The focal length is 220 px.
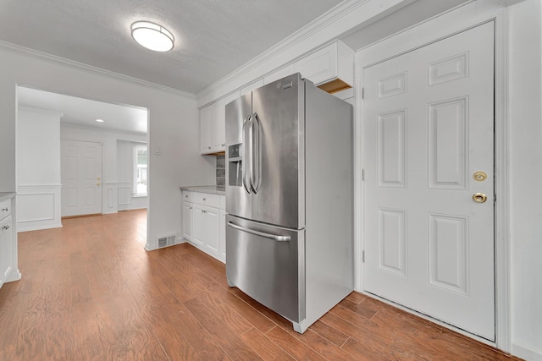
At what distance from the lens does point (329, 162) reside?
5.82 ft

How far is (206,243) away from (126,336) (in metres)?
1.52

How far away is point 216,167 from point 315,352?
324 centimetres

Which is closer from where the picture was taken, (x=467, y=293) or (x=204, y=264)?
(x=467, y=293)

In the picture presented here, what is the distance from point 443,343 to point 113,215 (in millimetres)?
7330

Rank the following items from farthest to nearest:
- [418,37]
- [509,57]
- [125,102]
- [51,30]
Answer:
[125,102], [51,30], [418,37], [509,57]

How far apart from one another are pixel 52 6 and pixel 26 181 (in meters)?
4.46

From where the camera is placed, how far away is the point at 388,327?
1583 millimetres

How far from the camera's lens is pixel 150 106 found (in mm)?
3260

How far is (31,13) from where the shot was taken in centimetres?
182

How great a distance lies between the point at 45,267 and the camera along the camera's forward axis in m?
2.61

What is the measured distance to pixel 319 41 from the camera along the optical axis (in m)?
1.92

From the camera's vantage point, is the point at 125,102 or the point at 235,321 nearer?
the point at 235,321

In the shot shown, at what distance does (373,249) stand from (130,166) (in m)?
7.60

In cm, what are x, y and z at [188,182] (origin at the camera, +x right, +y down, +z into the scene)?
(-138, 3, 366)

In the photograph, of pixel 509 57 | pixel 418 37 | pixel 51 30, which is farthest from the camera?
pixel 51 30

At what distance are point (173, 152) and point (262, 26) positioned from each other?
2320 millimetres

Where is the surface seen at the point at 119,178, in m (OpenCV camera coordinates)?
(-4.76, -0.05, 6.89)

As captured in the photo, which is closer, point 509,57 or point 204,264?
point 509,57

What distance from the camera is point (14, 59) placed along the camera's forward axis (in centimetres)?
230

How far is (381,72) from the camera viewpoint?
1.91 m

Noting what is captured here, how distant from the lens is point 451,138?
1.56m

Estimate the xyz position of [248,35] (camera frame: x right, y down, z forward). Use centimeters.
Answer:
(-22, -140, 212)
